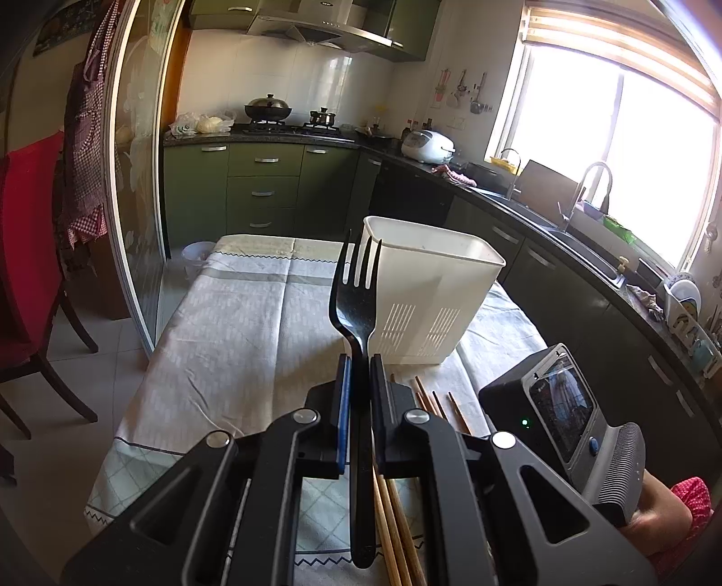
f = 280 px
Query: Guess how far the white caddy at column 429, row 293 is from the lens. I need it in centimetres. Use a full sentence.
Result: From where the picture was taken, the white caddy at column 429, row 293 is about 26.0 centimetres away.
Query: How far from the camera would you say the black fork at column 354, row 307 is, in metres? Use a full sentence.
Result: From the lens, the black fork at column 354, row 307 is about 0.137 metres away.
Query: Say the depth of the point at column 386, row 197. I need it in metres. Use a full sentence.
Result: Seen from the camera, the point at column 386, row 197 lies at a depth of 1.556 metres.
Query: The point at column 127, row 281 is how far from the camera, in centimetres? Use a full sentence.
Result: The camera sees the point at column 127, row 281 at a depth of 64.9 centimetres.
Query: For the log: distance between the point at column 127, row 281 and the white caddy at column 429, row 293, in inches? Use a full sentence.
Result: distance from the point at column 127, row 281 to the white caddy at column 429, row 293 is roughly 35.0 inches
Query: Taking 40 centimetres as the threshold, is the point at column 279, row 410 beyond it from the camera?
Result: no
